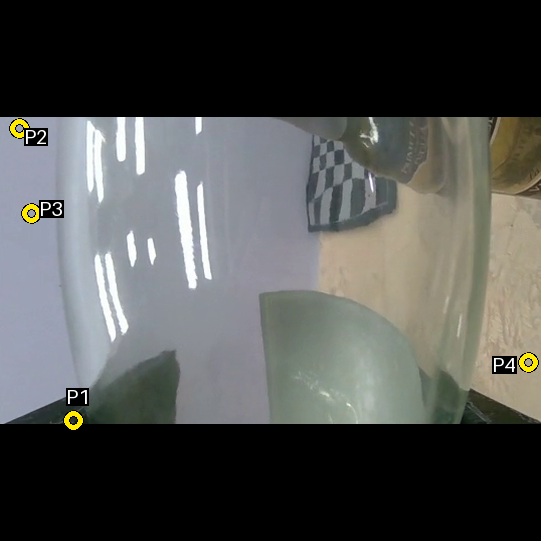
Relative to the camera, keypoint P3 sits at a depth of 0.620 m.
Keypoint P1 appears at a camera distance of 0.092 m.
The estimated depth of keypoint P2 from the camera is 0.613 m.
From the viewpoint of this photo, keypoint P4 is 0.356 m away.
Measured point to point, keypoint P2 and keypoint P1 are 0.637 m apart.
